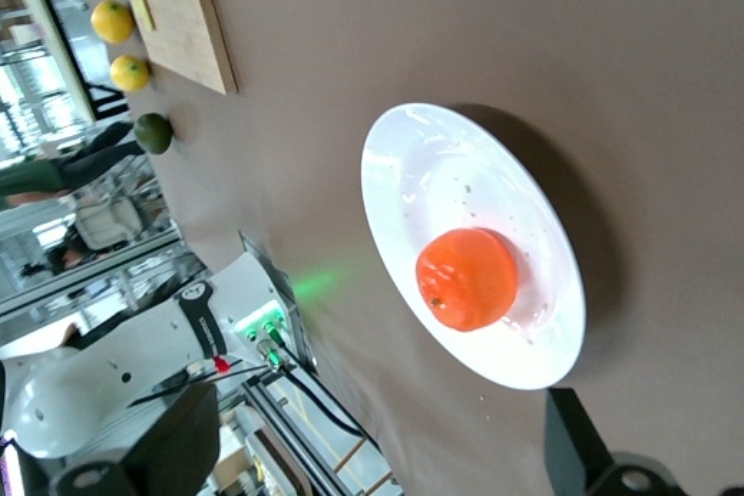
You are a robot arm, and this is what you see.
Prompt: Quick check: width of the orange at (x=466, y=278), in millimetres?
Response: 72 mm

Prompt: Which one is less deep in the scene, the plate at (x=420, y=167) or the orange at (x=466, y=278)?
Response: the orange

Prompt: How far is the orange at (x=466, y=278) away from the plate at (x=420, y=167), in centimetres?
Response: 9.9 cm

